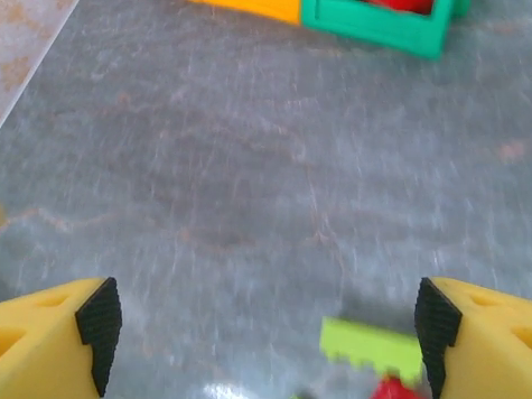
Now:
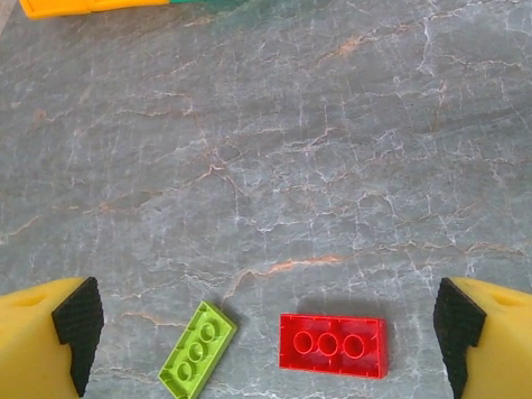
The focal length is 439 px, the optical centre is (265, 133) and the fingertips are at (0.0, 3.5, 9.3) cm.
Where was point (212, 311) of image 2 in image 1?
out of view
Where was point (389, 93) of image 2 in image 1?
out of view
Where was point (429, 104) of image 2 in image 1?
out of view
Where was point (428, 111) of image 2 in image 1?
out of view
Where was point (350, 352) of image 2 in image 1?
out of view
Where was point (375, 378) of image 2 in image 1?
out of view
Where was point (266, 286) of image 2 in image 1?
[360, 392]
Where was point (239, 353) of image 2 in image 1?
out of view
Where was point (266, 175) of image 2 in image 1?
[381, 267]
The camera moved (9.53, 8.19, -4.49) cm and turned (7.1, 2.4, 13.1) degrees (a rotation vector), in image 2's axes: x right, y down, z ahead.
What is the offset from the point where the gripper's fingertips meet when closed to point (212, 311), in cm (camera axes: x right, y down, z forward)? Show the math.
In image 1: out of view, so can't triangulate
Estimated depth: about 31.5 cm
Right of the camera = (x - centre x) * depth / focal length = (212 - 265) * 31.5 / 439 = -3.8 cm
Down from the camera = (y - centre y) * depth / focal length = (311 - 133) * 31.5 / 439 = 12.8 cm
Offset = (right, down, depth) - fingertips = (-3.8, 12.8, 31.5) - (0.0, 3.5, 9.3) = (-3.8, 9.3, 22.2) cm
If I closed now, would that point be between the fingertips? no
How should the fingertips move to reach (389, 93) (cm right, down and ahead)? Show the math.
In image 1: out of view, so can't triangulate
Estimated depth: about 32.7 cm
Right of the camera = (x - centre x) * depth / focal length = (389 - 265) * 32.7 / 439 = 9.2 cm
Down from the camera = (y - centre y) * depth / focal length = (93 - 133) * 32.7 / 439 = -3.0 cm
Offset = (right, down, depth) - fingertips = (9.2, -3.0, 32.7) - (0.0, 3.5, 9.3) = (9.2, -6.5, 23.4) cm
If I closed now, would that point be between the fingertips? no
